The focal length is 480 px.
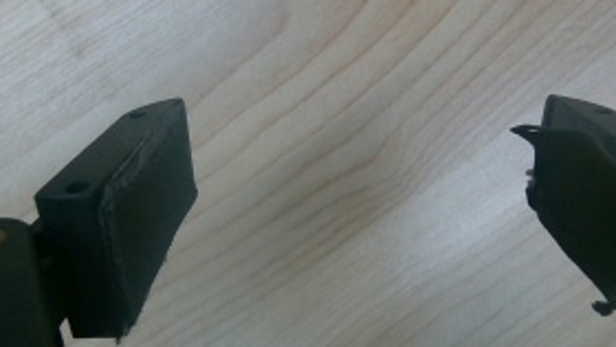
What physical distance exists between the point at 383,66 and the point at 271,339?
0.10m

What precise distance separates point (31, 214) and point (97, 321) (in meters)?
0.10

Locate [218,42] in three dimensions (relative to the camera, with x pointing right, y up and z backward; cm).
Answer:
(-3.0, 4.5, -16.1)

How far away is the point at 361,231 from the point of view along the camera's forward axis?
0.16 metres

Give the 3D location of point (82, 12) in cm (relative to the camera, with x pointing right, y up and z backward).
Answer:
(-7.5, 5.4, -16.0)

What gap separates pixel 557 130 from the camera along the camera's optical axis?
96 millimetres

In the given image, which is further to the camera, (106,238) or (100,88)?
(100,88)

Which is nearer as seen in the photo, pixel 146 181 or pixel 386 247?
pixel 146 181

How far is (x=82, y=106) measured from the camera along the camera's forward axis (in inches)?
6.33

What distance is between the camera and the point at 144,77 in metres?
0.16

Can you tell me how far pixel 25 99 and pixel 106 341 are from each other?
84mm

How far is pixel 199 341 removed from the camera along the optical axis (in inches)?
6.45

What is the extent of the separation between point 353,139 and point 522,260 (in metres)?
0.07

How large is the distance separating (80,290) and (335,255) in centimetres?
9.7

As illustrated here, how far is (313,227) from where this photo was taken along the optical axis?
0.535 feet

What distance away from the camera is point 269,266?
6.42 inches

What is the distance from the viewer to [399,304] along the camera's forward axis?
6.46 inches

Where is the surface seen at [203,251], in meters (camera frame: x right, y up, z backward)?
(-0.034, -0.026, -0.163)

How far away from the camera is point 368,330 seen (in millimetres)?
164

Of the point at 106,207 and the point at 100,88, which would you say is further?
the point at 100,88
